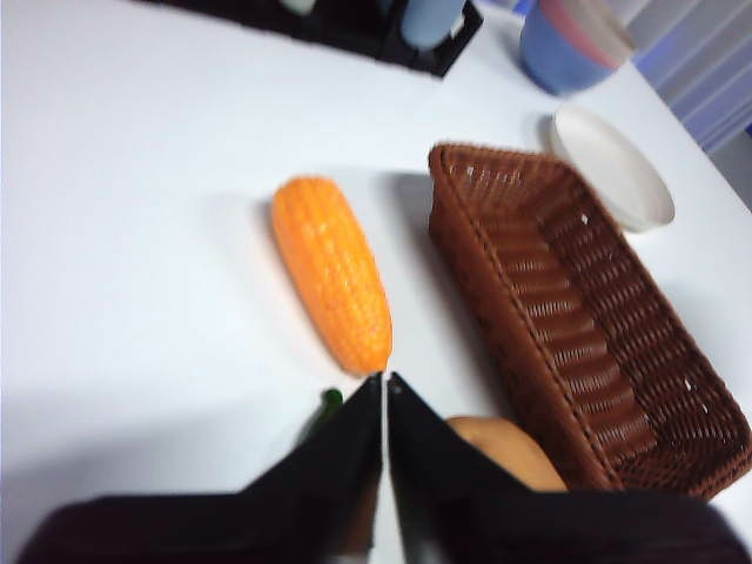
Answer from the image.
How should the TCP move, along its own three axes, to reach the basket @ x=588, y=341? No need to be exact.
171 millimetres right; 132 millimetres down; 289 millimetres forward
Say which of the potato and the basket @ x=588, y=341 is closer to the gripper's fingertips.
the potato
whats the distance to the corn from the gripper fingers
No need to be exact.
188 millimetres
